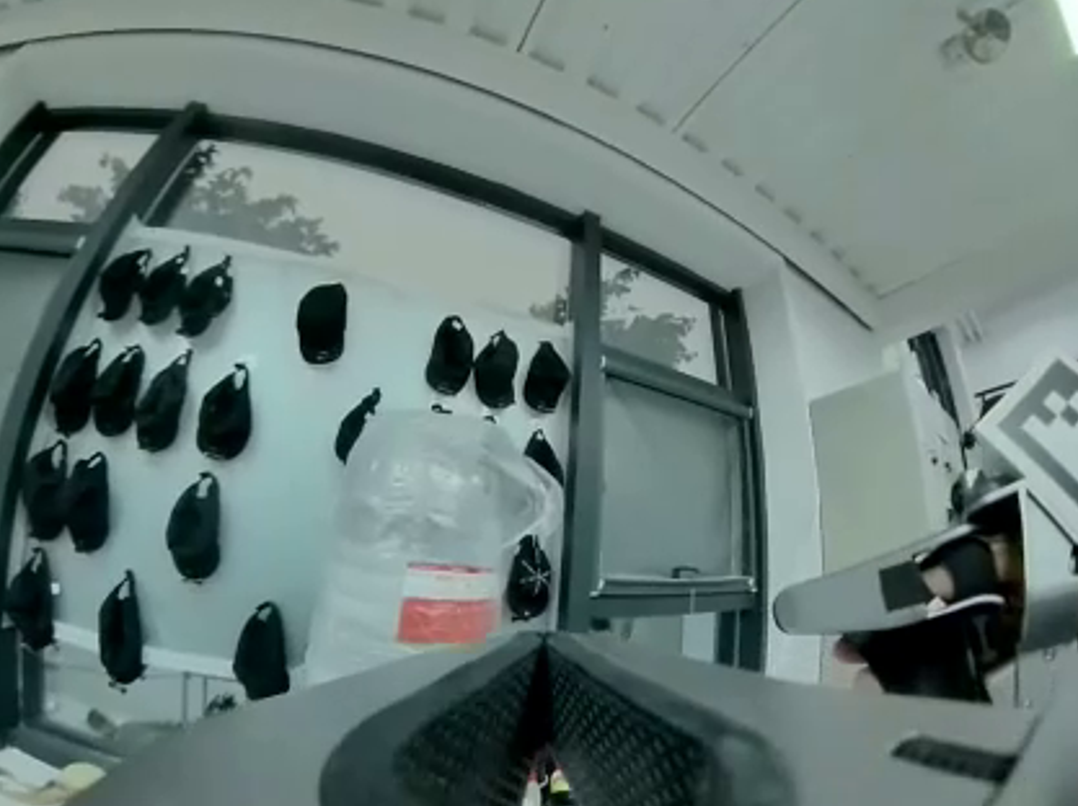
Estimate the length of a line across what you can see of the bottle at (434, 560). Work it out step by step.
True size ≈ 23.7 cm
Opposite edges: (334, 539), (506, 576)
Size in pixels = √((506 − 334)² + (576 − 539)²) = 176 px
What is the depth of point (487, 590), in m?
0.51
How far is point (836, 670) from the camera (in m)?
1.09
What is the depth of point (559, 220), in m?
1.54
